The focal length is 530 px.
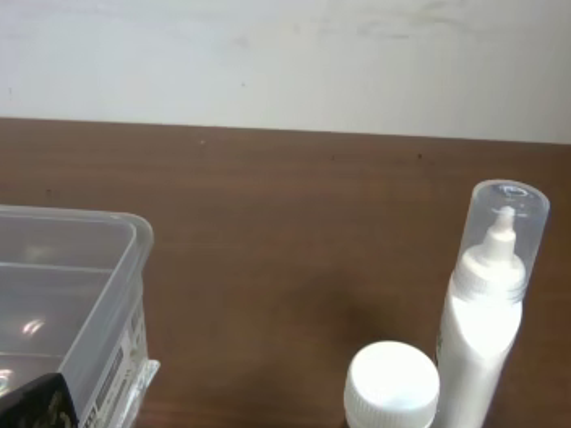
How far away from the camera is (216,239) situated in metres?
0.425

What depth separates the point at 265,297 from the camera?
0.365 meters

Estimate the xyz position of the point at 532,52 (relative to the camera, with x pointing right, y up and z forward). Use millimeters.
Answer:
(265, 173, 541)

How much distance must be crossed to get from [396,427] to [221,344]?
7.30 inches

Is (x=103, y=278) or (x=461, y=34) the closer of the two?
(x=103, y=278)

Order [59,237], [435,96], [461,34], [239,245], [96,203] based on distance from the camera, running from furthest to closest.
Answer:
[435,96] > [461,34] > [96,203] > [239,245] > [59,237]

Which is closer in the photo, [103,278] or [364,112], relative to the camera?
[103,278]

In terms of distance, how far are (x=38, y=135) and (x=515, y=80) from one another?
1.720 feet

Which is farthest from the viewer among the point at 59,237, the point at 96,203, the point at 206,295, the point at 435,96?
the point at 435,96

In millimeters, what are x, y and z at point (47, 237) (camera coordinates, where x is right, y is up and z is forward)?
(-117, -12, 270)

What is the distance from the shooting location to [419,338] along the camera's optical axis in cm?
33.1

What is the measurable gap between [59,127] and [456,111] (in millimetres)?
448

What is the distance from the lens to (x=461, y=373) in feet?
0.699

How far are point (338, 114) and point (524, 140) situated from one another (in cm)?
22.1

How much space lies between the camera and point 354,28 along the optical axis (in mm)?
549

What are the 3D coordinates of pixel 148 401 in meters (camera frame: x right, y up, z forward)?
(-0.074, -0.102, 0.292)

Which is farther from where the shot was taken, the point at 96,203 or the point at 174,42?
the point at 174,42

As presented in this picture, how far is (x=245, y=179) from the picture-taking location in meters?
0.510

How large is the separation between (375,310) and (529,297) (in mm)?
114

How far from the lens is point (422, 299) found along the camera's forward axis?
0.363 metres

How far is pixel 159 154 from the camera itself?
1.811 ft

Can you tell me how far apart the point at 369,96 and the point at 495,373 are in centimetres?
42.4

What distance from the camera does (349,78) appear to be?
0.579 m
